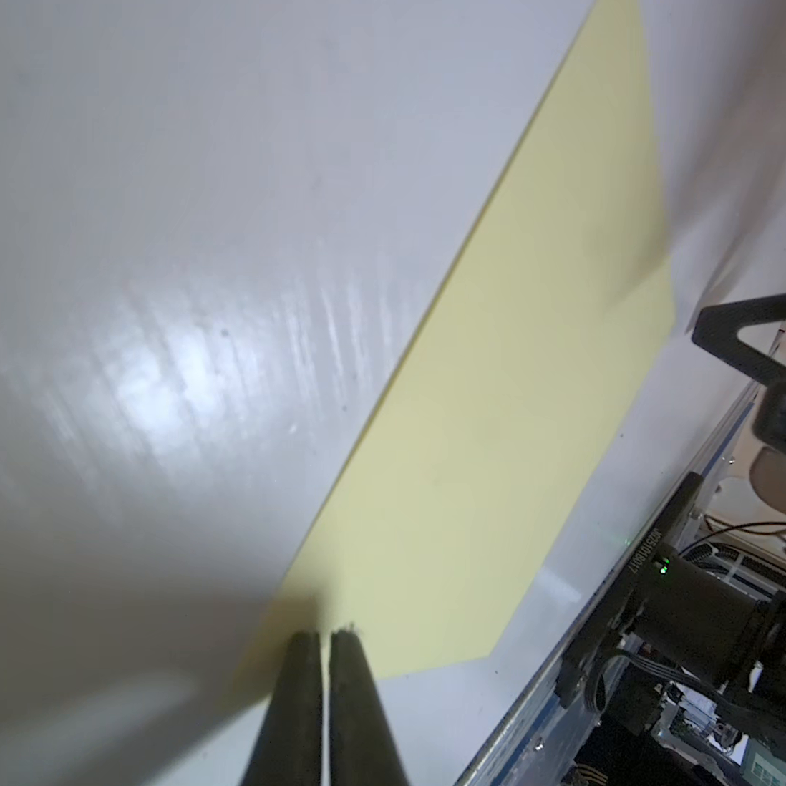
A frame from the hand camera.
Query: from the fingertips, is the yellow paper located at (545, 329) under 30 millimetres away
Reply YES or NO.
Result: NO
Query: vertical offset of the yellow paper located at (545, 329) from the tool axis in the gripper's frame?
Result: up by 49 millimetres
